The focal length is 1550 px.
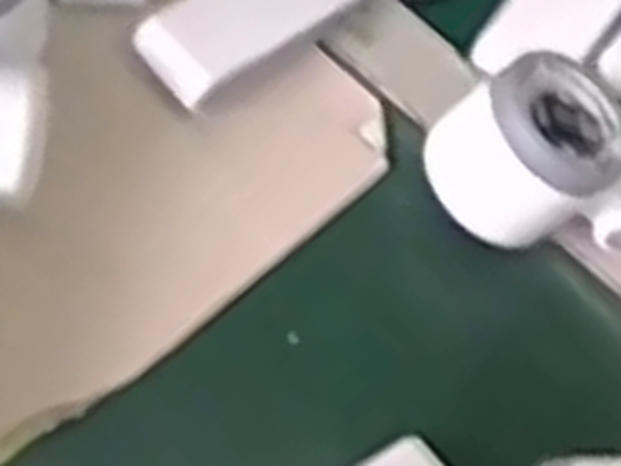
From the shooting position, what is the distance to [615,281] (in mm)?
618

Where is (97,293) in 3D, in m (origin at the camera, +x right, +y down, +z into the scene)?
(-0.081, 0.023, 0.587)

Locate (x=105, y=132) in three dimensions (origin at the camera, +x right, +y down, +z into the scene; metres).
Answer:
(-0.083, -0.041, 0.628)

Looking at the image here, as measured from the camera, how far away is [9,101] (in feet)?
1.818

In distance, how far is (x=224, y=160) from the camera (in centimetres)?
63.0

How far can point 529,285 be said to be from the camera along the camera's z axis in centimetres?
60.8

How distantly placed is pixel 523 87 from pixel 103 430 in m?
0.199

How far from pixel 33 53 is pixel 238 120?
9.1cm

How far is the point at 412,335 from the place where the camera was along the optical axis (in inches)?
23.38

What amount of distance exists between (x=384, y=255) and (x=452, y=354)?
0.045 meters

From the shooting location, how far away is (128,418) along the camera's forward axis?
0.566m

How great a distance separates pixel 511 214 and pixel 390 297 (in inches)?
2.13

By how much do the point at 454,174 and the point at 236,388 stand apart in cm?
11.5

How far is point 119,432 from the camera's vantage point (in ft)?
1.846

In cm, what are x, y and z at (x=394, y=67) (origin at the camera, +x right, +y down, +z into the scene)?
(3.5, -7.1, 67.3)

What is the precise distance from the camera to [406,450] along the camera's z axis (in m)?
0.554

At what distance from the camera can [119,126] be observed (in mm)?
630
